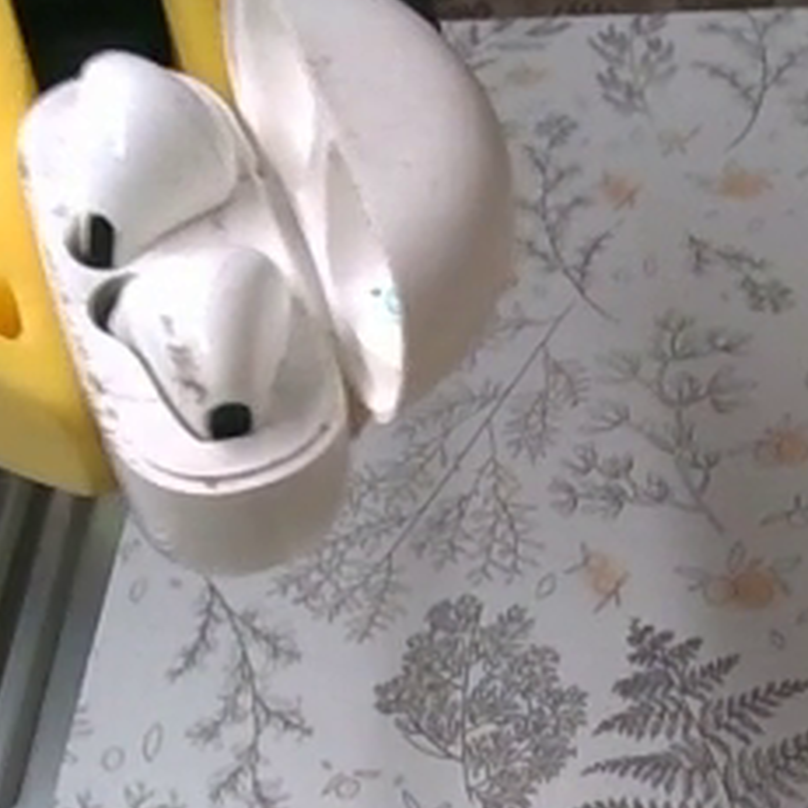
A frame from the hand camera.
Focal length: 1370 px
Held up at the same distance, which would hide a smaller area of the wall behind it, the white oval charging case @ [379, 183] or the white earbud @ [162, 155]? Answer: the white earbud
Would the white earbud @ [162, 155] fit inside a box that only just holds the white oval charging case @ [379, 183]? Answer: yes
